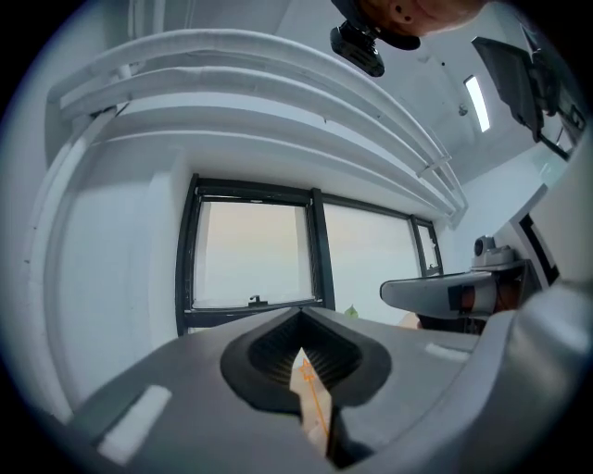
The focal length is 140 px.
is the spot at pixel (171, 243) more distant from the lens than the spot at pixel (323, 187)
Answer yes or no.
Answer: no
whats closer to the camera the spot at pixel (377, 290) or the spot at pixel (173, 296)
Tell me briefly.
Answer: That's the spot at pixel (173, 296).
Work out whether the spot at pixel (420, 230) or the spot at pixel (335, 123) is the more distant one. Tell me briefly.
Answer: The spot at pixel (420, 230), by depth.
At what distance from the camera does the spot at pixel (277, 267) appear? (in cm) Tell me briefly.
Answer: Roughly 89 centimeters from the viewpoint.
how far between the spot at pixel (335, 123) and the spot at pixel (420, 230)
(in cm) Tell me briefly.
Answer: Around 201 centimeters, point to point.
